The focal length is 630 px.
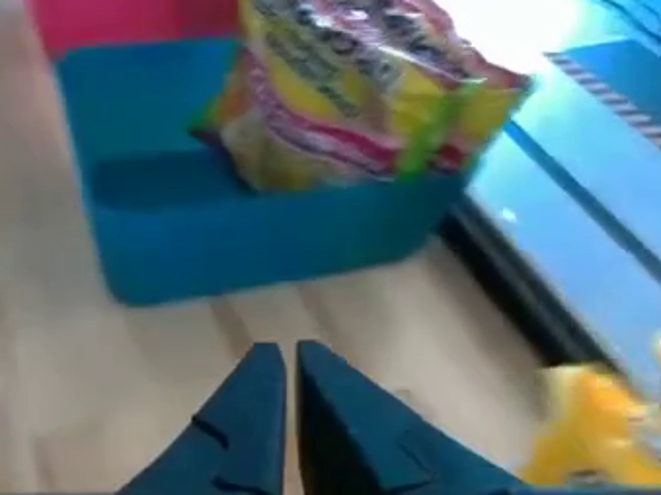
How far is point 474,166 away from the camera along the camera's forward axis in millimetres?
301

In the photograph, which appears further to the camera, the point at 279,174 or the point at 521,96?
the point at 279,174

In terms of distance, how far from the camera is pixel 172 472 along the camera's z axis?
6.1 centimetres

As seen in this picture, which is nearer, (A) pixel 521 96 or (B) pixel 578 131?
(A) pixel 521 96

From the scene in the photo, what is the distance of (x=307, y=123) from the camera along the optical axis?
0.30 metres

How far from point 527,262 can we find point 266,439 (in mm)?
290

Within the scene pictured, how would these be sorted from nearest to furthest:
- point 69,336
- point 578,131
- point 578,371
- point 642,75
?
point 578,371 < point 69,336 < point 578,131 < point 642,75

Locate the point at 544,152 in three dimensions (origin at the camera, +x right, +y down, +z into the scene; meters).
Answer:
(0.647, -0.291, 2.066)

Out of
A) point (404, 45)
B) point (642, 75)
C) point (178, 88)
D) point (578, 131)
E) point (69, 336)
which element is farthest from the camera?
point (642, 75)

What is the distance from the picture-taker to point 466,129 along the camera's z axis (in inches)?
11.13

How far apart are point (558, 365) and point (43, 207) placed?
0.27 meters

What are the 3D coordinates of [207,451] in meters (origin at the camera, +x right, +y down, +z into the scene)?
(-0.013, 0.022, 0.065)

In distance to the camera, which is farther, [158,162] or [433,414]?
[158,162]

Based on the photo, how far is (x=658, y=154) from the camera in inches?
86.58

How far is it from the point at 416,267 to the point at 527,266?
5.4 centimetres

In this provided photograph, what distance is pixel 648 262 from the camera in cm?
181.9

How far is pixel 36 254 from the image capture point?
0.29m

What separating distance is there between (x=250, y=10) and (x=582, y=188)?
1.84 meters

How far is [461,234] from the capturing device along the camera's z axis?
1.160ft

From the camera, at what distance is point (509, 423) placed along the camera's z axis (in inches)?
11.50

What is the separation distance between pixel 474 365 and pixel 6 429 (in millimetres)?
210

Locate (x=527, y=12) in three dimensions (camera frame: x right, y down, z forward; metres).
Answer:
(0.801, -0.977, 2.781)

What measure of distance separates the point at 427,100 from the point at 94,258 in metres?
0.17
